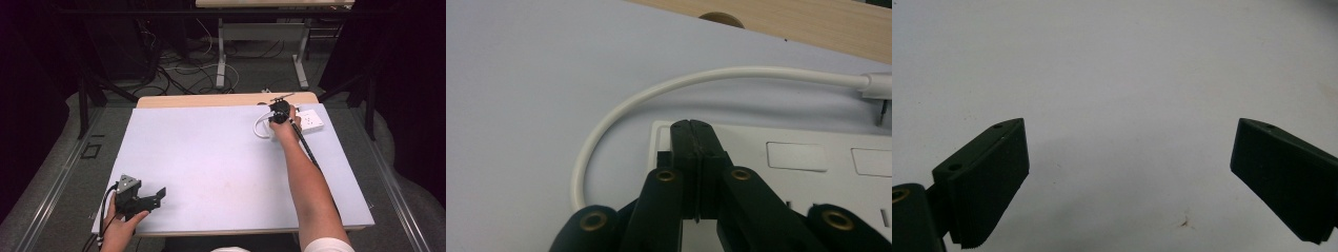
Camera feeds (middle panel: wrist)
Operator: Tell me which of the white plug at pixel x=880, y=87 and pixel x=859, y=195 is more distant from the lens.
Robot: the white plug at pixel x=880, y=87
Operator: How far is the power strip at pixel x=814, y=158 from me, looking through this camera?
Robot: about 4.6 inches
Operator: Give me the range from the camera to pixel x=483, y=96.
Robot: about 6.4 inches
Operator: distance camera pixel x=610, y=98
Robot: about 6.3 inches
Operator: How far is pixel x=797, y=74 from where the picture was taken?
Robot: about 5.1 inches
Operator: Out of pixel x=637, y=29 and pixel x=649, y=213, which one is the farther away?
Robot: pixel x=637, y=29
